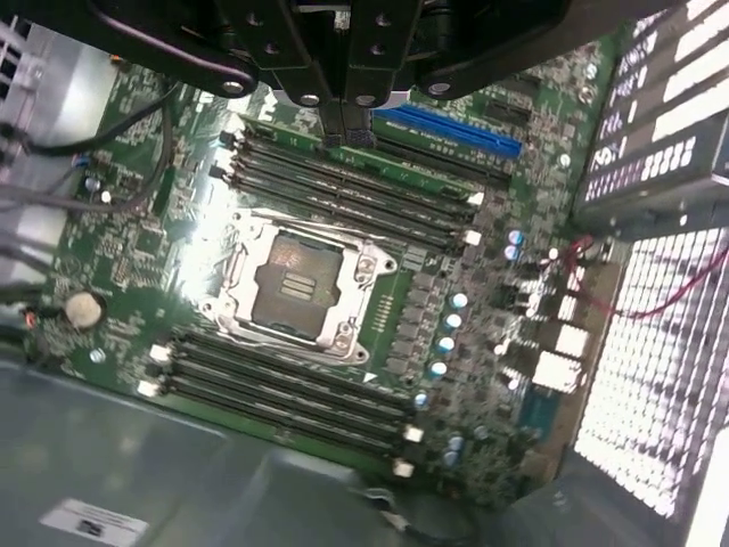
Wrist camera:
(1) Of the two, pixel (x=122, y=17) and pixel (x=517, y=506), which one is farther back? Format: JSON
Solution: {"value": "pixel (x=517, y=506)"}
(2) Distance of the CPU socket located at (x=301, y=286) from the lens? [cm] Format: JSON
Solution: {"value_cm": 26.3}
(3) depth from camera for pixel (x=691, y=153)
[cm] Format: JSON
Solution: {"value_cm": 17.6}
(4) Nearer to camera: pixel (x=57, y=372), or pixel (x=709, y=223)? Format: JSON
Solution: {"value": "pixel (x=709, y=223)"}
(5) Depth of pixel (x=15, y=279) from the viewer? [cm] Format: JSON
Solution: {"value_cm": 27.4}
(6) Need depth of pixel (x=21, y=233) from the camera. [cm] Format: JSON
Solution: {"value_cm": 27.3}
